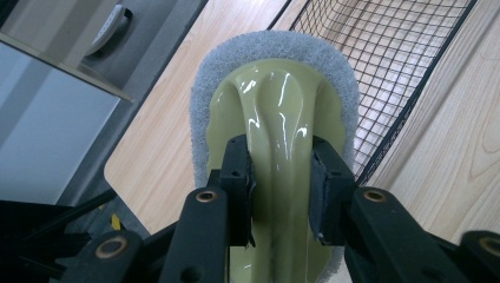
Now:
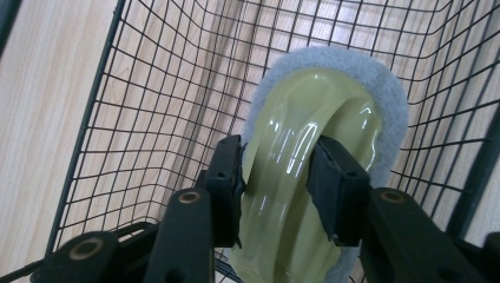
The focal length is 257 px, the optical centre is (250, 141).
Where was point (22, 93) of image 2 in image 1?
[196, 66]
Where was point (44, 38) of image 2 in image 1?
[217, 40]
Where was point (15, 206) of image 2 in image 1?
[174, 126]
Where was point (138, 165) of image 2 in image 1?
hidden
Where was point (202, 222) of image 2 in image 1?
on the gripper
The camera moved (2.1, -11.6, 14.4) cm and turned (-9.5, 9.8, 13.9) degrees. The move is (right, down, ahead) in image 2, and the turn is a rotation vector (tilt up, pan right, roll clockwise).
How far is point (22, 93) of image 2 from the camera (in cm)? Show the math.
Match in image 1: (196, 66)
Lens distortion: small
With the camera's turn undone = (196, 66) rotated by (9.5, -9.8, -13.9) degrees = (119, 34)
Shift in x = 119 - 22 = 97 px
Pixels from centre = 119 - 250 = -131 px
Depth = (focal length * move right - pixels from centre * move ahead) / shift = (257 * 2.1 - (-131) * 14.4) / 97 = (539.7 - (-1886.4)) / 97 = 2426.1 / 97 = 25.0 cm
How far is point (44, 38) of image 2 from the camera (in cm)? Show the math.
Match in image 1: (217, 40)
Lens distortion: small
With the camera's turn undone = (217, 40) rotated by (9.5, -9.8, -13.9) degrees = (134, -1)
Shift in x = 134 - 44 = 90 px
Pixels from centre = 134 - 250 = -116 px
Depth = (focal length * move right - pixels from centre * move ahead) / shift = (257 * 2.1 - (-116) * 14.4) / 90 = (539.7 - (-1670.4)) / 90 = 2210.1 / 90 = 24.6 cm
